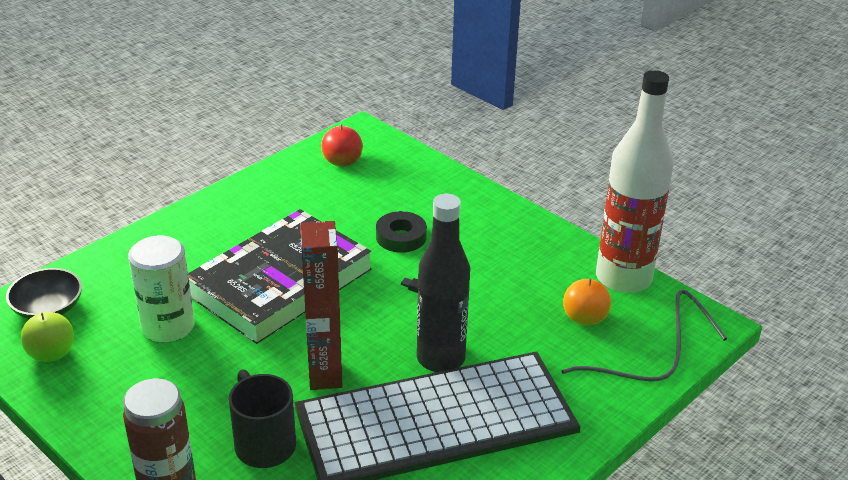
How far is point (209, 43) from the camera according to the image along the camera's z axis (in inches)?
134.48

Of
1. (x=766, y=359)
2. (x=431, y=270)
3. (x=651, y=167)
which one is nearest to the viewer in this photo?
(x=431, y=270)

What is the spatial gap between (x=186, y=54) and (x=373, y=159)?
1799 mm

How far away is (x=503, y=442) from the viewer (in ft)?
4.107

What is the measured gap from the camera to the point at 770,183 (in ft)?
9.409

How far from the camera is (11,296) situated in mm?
1425

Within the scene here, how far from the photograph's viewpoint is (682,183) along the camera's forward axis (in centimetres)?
286.0

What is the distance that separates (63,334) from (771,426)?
1.420 meters

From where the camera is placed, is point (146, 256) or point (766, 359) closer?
point (146, 256)

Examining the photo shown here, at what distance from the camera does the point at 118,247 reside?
5.055ft

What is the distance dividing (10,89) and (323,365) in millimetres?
2215

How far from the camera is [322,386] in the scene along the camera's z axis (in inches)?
52.25

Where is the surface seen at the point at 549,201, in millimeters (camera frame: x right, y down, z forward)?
(310, -95, 2786)

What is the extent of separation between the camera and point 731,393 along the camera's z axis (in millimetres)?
2264

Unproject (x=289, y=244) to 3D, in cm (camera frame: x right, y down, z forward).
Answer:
(-17.9, 0.6, 150.2)

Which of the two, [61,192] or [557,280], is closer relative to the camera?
[557,280]

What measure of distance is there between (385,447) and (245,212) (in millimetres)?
506

